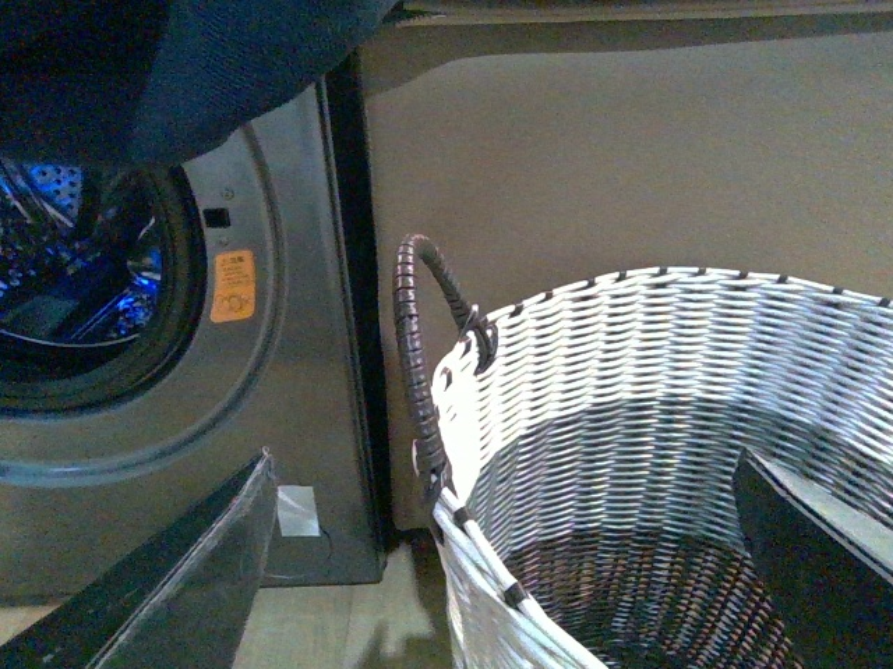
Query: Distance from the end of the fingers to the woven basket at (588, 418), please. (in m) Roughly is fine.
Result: I estimate 0.37 m.
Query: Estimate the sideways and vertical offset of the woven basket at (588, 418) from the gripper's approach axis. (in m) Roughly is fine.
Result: It's 0.11 m to the right and 0.21 m down.
